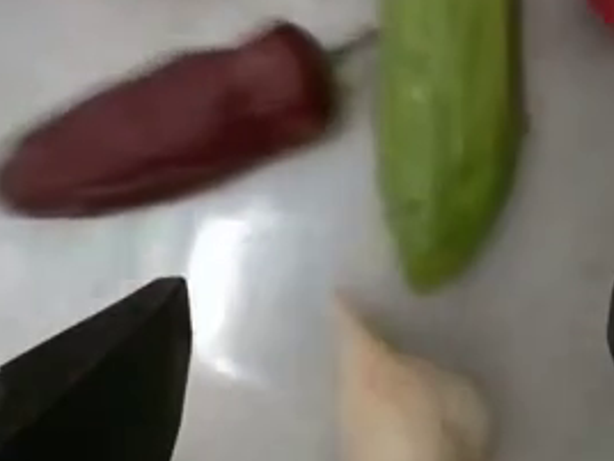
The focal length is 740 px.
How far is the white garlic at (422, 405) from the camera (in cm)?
22.4
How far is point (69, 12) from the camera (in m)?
0.262
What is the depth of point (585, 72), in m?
0.244
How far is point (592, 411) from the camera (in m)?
0.235
